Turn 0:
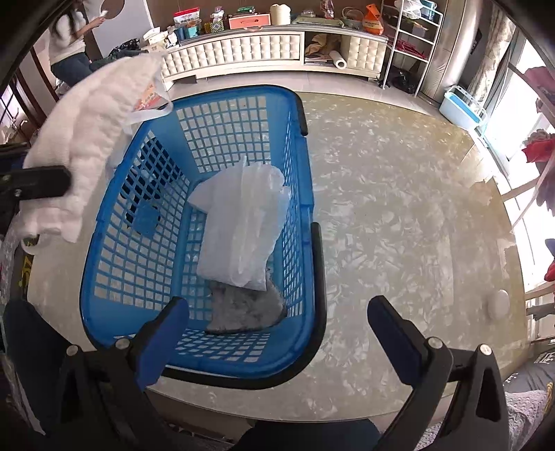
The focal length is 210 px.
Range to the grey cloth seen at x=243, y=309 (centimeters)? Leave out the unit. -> 21.1
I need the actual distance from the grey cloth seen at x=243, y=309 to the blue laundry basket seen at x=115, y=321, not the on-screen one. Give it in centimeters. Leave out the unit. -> 13.2
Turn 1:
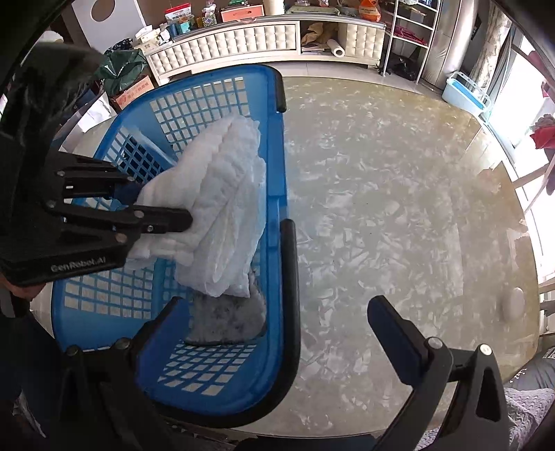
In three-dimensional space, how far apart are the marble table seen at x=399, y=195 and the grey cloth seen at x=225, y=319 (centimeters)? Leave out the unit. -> 24.6
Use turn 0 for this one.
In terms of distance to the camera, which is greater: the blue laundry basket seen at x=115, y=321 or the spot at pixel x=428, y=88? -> spot at pixel x=428, y=88
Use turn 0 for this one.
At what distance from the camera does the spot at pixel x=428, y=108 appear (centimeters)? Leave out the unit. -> 105.3
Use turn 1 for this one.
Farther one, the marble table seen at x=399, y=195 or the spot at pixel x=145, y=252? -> marble table seen at x=399, y=195
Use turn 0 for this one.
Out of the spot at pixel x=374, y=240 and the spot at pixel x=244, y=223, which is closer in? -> spot at pixel x=244, y=223
